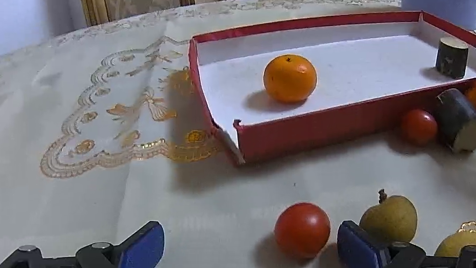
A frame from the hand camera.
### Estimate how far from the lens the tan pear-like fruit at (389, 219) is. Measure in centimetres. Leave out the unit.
14.3

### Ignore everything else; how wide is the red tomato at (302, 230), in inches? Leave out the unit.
1.0

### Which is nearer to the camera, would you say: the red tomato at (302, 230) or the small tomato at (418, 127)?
red tomato

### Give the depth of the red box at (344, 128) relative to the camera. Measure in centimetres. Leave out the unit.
21.5

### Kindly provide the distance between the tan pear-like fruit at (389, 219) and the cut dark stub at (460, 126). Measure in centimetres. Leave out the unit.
10.3

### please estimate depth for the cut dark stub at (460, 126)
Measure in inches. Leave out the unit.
7.6

